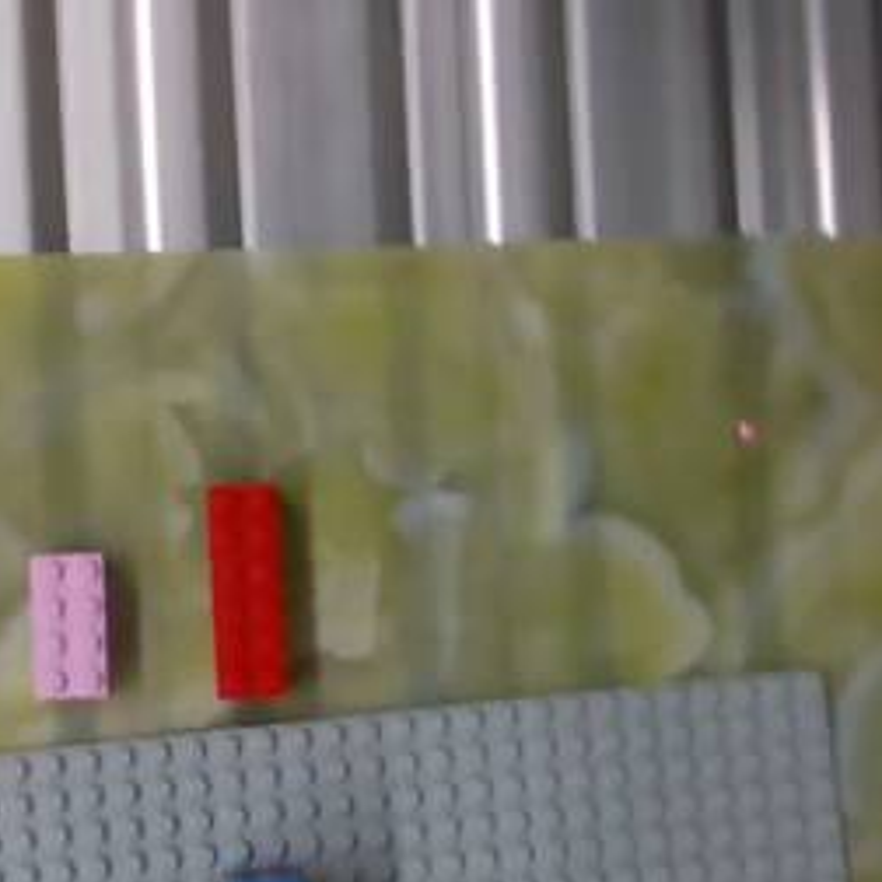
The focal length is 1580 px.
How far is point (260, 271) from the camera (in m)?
0.358
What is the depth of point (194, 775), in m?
0.351
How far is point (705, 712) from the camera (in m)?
0.356
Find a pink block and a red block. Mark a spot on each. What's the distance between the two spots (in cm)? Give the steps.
Pink block: at (64, 575), depth ≈ 34.6 cm
Red block: at (243, 505), depth ≈ 34.5 cm
Offset in the image plane ≈ 4.2 cm
Depth offset = 34.6 - 34.5 = 0.1 cm
Straight-line distance = √(offset in the image plane² + depth offset²) = √(4.2² + 0.1²) = 4.2 cm
